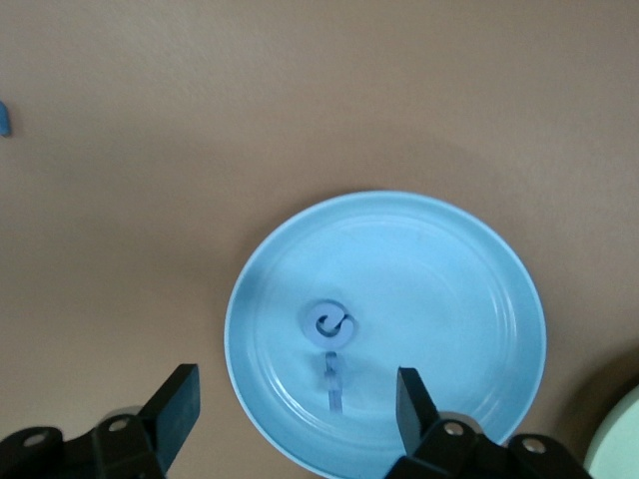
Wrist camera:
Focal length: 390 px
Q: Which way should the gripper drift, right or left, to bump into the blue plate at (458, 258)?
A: Right
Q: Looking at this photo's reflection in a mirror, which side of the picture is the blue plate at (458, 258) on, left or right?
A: Left
